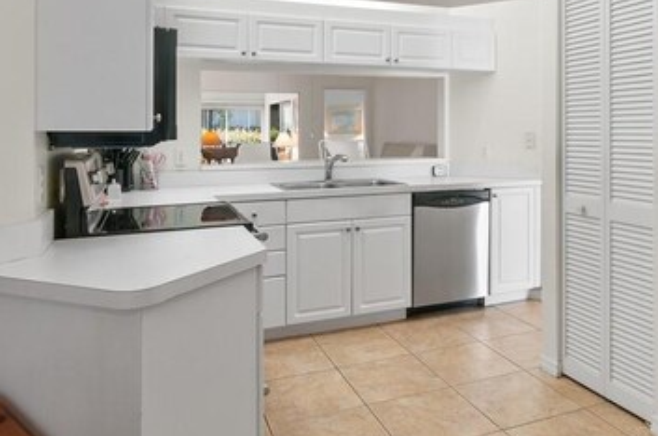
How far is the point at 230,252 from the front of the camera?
1884 millimetres

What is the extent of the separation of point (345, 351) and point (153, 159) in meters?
1.71

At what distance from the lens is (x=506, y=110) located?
4780 mm

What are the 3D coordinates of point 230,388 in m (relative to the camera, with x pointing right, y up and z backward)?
(-0.27, -0.47, -1.80)

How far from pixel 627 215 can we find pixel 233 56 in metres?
2.58

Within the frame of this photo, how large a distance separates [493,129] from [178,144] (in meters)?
2.32

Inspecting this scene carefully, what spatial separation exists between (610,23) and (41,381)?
8.16 ft

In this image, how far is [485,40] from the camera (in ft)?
15.6

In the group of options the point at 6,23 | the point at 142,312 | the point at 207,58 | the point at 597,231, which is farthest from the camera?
the point at 207,58

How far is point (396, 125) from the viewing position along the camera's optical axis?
16.7 ft

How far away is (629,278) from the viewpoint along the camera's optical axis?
8.66ft

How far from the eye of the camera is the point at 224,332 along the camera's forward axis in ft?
5.82

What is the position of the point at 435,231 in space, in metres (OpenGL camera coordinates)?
(0.73, -0.10, -4.33)

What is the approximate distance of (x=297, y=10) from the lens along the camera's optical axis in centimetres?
427

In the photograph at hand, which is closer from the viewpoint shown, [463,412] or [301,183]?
[463,412]

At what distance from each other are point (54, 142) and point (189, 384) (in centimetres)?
107

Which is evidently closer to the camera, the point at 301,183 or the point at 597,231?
the point at 597,231

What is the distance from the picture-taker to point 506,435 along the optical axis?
8.50ft

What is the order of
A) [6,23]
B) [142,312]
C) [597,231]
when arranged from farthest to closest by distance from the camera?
[597,231]
[6,23]
[142,312]

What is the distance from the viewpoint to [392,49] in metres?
4.51

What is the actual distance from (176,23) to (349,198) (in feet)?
4.83

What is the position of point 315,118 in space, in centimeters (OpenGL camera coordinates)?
(-8, 74, -484)

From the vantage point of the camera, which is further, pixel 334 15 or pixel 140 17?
pixel 334 15
